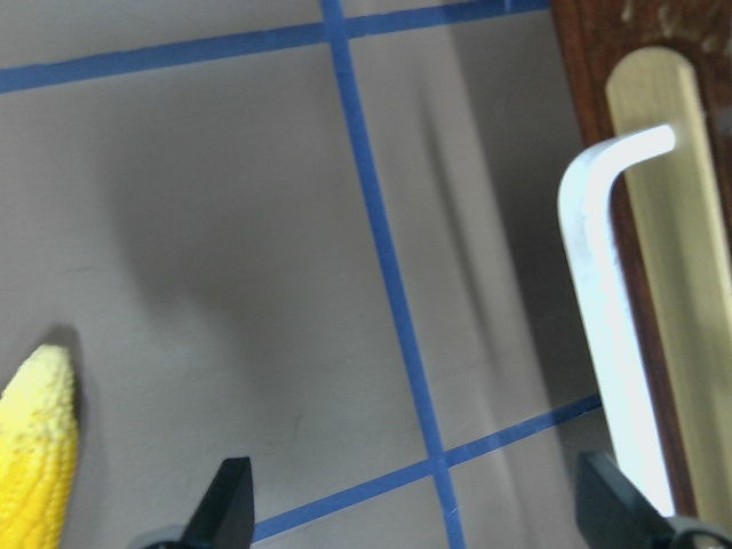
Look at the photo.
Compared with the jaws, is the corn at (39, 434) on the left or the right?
Left.
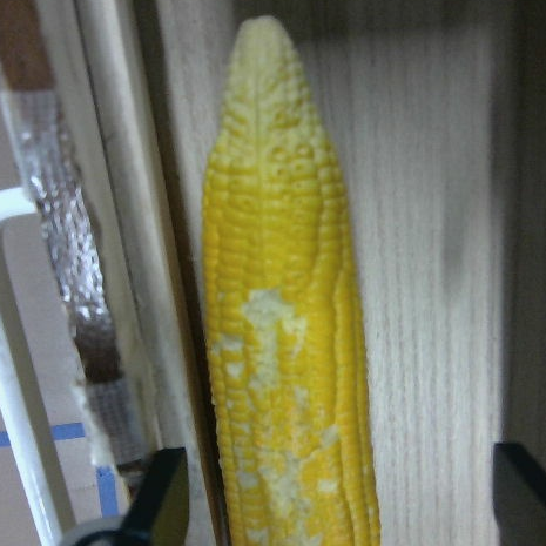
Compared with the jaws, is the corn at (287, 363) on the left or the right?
Left.
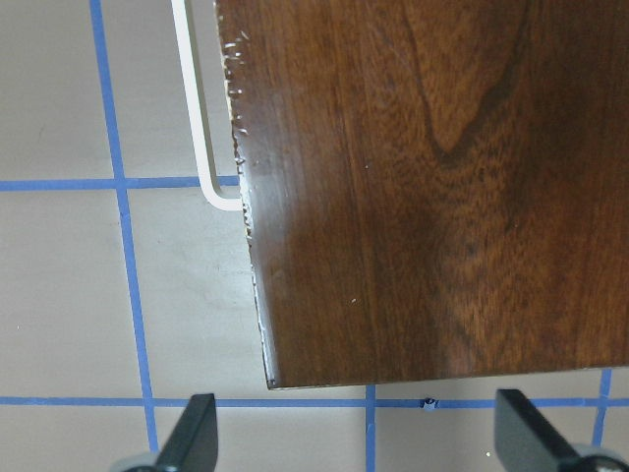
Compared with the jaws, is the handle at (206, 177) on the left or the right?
Left.
